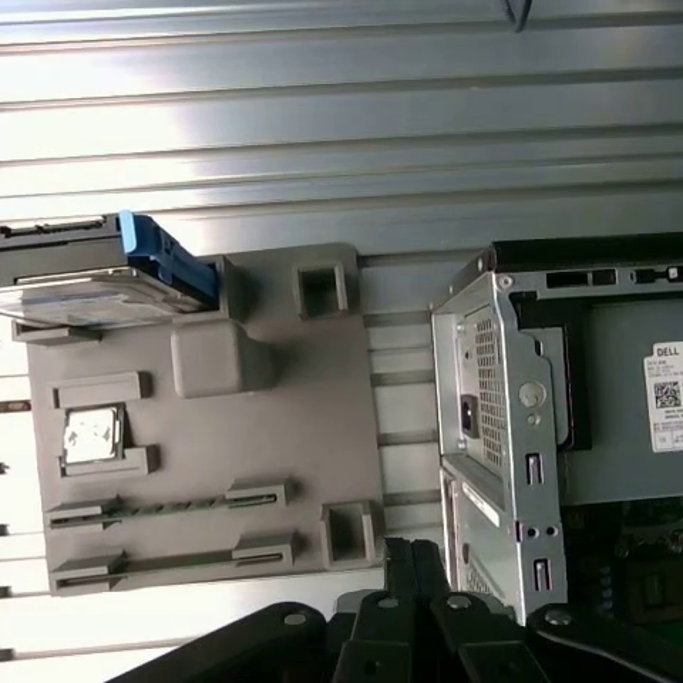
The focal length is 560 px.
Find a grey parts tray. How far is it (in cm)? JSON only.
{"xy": [231, 427], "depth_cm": 36.3}
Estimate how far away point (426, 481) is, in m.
0.373
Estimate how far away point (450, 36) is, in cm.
38.6
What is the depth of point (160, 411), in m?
0.362
